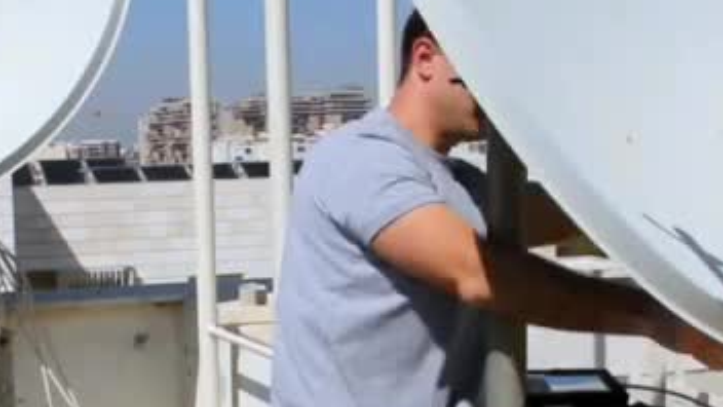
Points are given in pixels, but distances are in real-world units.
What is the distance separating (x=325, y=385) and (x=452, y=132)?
0.36m

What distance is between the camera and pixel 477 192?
1.78m

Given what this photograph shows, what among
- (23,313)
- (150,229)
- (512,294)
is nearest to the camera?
(512,294)

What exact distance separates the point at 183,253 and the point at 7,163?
12132 millimetres

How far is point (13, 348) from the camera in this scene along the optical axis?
3820 millimetres

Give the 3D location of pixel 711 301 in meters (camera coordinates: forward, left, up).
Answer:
(1.22, -0.32, -0.09)

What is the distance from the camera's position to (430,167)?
1.67 metres

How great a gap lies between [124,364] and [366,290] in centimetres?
243

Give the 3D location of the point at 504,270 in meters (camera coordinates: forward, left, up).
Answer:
(1.45, -0.15, -0.07)

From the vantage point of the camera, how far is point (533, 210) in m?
1.81

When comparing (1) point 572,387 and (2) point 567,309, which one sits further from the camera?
(1) point 572,387

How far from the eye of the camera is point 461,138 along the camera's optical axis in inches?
66.7

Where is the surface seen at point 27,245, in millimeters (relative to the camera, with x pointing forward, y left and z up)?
(14668, 3579, -453)

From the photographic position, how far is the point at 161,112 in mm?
16661

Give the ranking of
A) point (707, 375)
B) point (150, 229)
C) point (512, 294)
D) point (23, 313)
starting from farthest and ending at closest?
point (150, 229), point (23, 313), point (707, 375), point (512, 294)

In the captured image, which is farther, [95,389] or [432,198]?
[95,389]

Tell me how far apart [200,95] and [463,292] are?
2.08 m

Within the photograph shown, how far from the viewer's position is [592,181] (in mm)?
1250

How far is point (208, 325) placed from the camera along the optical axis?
137 inches

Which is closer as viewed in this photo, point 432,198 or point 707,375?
point 432,198

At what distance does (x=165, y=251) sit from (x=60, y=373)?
1135cm

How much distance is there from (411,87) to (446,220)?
0.25 m

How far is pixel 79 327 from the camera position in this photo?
3.91 meters
